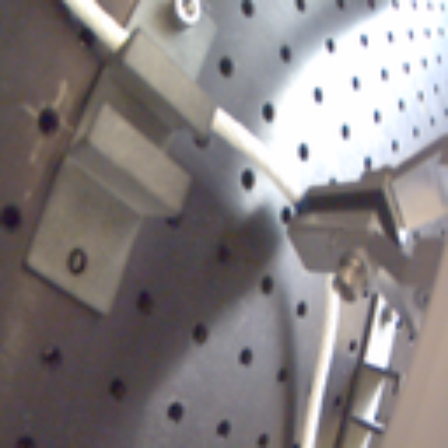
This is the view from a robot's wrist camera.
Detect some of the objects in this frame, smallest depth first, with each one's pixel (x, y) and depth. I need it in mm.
1. gray metal bracket: [117, 173], 92 mm
2. white cable: [103, 22], 102 mm
3. white cable: [222, 124], 124 mm
4. white cable: [330, 316], 164 mm
5. gray metal bracket: [358, 421], 187 mm

